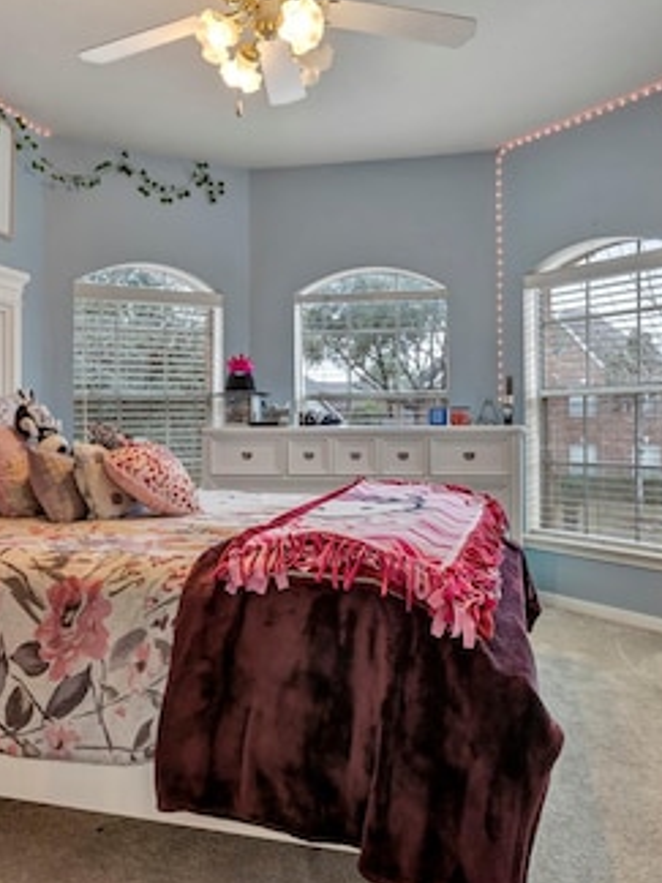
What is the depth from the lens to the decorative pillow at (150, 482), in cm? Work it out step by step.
Opposite edges: (114, 447), (195, 512)
Actual size across the line of sight ~ 33.9 cm
Size in pixels = sqrt((195 - 114)**2 + (512 - 447)**2) = 104 px
Focal length ~ 760 px
Depth = focal length * actual size / size in pixels = 760 * 33.9 / 104 = 247.7 cm
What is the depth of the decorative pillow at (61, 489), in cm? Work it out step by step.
Opposite edges: (45, 449), (65, 523)
Actual size across the line of sight ~ 25.2 cm
Size in pixels = sqrt((65 - 45)**2 + (523 - 449)**2) = 77 px
Depth = focal length * actual size / size in pixels = 760 * 25.2 / 77 = 248.7 cm
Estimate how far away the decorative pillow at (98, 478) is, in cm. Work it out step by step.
Opposite edges: (75, 444), (118, 518)
Actual size across the line of sight ~ 28.0 cm
Size in pixels = sqrt((118 - 75)**2 + (518 - 444)**2) = 86 px
Depth = focal length * actual size / size in pixels = 760 * 28.0 / 86 = 247.4 cm
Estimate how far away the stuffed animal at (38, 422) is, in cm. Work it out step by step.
Opposite edges: (16, 394), (70, 455)
Actual size across the line of sight ~ 29.5 cm
Size in pixels = sqrt((70 - 16)**2 + (455 - 394)**2) = 81 px
Depth = focal length * actual size / size in pixels = 760 * 29.5 / 81 = 276.8 cm
